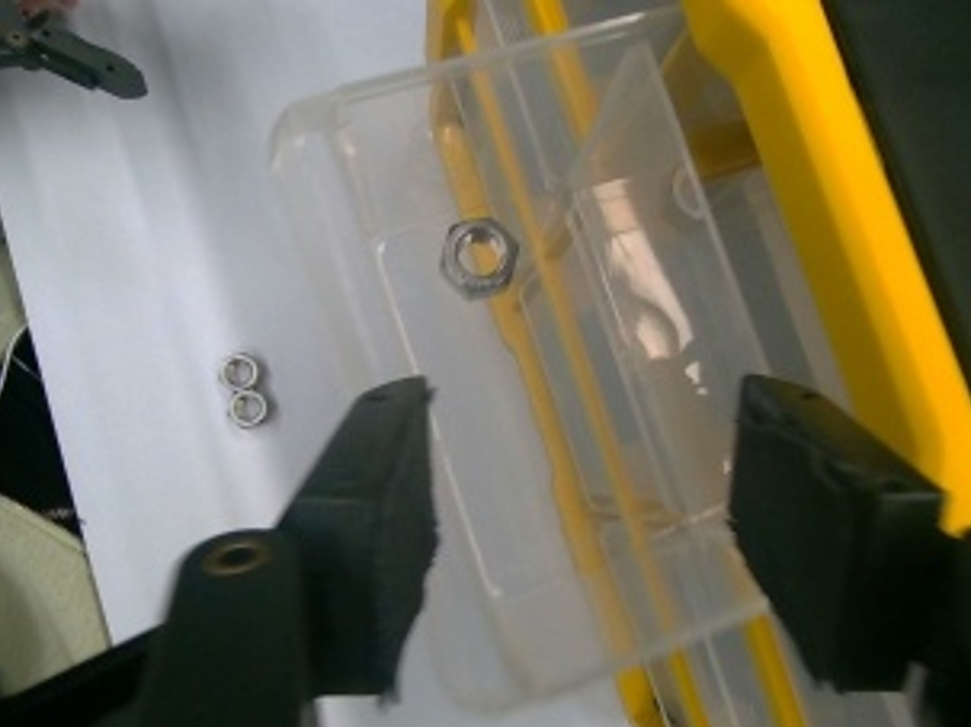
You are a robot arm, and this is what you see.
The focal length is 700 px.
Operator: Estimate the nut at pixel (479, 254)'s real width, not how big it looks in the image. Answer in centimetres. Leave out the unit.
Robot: 2.1
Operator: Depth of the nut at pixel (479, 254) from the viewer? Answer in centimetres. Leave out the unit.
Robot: 19.8
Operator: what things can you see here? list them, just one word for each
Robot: nut, bin, rings, gripper
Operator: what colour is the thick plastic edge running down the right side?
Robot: bright yellow
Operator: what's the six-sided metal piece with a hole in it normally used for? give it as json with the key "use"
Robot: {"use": "screwing onto a bolt to fasten things together"}
